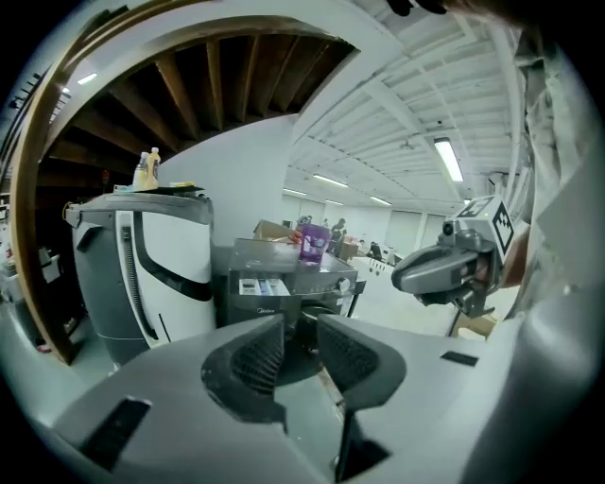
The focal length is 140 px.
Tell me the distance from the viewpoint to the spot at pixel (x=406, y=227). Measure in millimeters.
About 5110 mm.
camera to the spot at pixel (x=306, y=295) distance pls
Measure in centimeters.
About 58.3 cm.
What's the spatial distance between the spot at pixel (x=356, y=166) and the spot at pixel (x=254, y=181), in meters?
About 2.902 m.
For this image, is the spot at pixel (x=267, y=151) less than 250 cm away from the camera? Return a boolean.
True
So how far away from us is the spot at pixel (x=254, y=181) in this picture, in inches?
About 69.3 in.
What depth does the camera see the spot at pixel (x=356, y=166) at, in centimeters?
About 337.3 cm.
